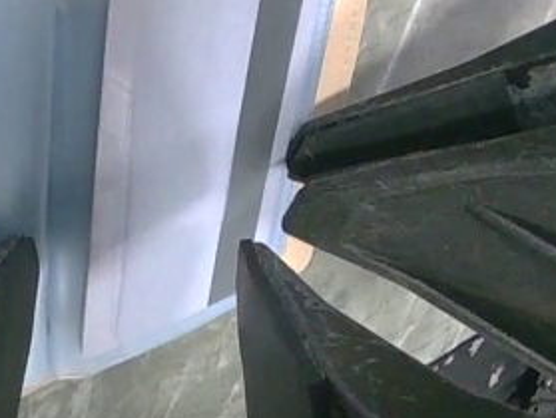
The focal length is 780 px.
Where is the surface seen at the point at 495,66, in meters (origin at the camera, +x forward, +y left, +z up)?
(0.167, -0.044, 0.030)

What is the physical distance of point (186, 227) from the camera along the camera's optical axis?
18.1cm

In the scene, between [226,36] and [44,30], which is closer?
[44,30]

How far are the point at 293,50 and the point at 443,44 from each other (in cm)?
6.8

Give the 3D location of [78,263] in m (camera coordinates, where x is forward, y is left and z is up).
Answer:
(0.163, 0.042, -0.012)

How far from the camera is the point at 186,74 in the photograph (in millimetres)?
160

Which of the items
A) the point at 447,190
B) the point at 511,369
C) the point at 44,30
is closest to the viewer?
the point at 44,30

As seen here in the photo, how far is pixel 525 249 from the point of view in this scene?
16.1 centimetres

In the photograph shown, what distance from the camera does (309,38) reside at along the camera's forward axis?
0.601ft

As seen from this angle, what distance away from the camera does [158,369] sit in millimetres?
202

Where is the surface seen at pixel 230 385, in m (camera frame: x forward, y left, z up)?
(0.229, 0.014, -0.051)

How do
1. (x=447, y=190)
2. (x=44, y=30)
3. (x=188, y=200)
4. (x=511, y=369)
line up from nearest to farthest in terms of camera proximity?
(x=44, y=30)
(x=447, y=190)
(x=188, y=200)
(x=511, y=369)

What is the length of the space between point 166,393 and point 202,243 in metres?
0.05

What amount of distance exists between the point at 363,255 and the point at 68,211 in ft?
0.20

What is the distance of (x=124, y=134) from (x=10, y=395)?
5.6 centimetres

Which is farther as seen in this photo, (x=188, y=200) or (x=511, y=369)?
(x=511, y=369)

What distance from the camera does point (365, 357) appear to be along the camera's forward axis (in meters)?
0.09

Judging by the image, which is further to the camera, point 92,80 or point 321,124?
point 321,124

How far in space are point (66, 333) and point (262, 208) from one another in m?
0.06

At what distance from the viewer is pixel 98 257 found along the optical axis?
0.545 feet

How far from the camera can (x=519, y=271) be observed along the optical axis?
0.540 feet

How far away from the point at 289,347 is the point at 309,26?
10.3 centimetres

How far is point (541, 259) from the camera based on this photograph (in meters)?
0.16
